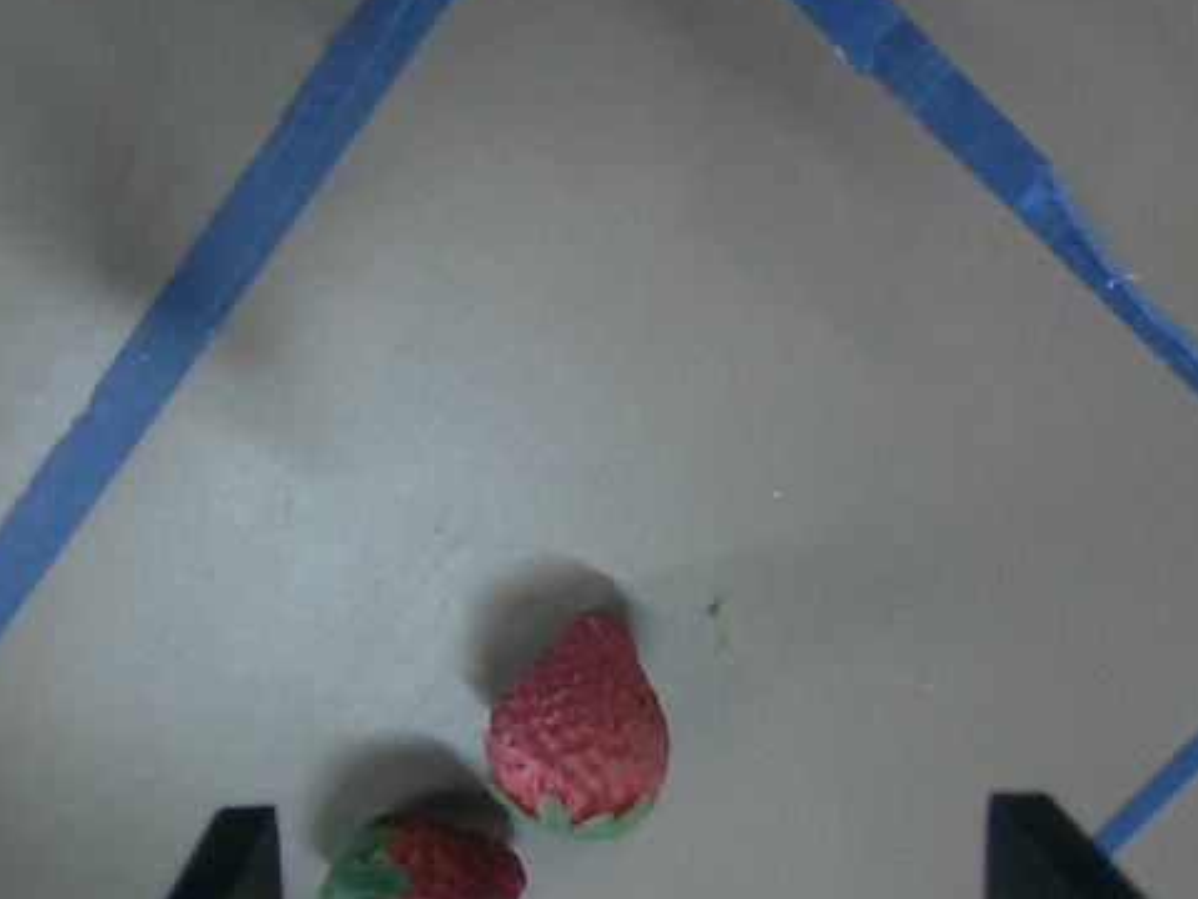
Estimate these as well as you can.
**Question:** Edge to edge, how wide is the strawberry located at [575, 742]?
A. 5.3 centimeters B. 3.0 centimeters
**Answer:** B.

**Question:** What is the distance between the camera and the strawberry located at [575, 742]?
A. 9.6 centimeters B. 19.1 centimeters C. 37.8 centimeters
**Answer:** B.

